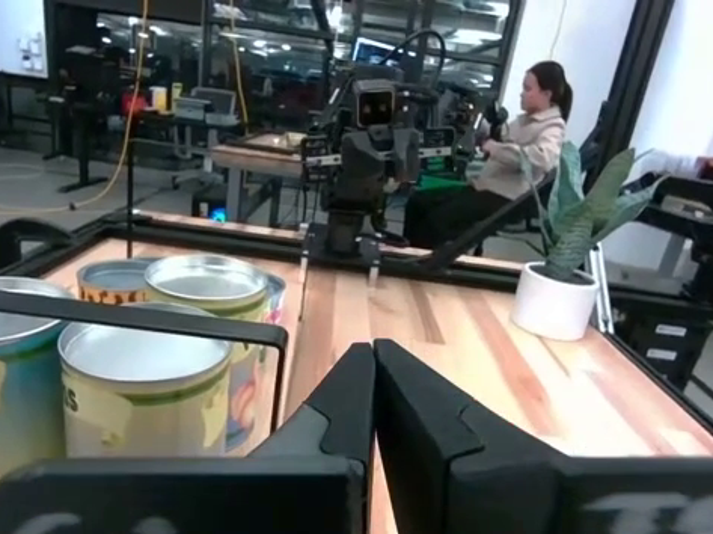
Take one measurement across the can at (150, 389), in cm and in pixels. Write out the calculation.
True size ≈ 6.1 cm
Edge pixels: (64, 389), (226, 389)
Size in the image = 226 - 64 = 162 px
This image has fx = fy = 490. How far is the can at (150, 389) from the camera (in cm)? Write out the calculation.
Depth = focal length · true size / size in the image = 490 · 6.1 / 162 = 18.5 cm
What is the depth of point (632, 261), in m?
3.45
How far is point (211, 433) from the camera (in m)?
0.20
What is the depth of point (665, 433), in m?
0.44
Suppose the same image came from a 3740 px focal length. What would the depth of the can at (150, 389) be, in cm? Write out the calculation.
Depth = focal length · true size / size in the image = 3740 · 6.1 / 162 = 140.8 cm
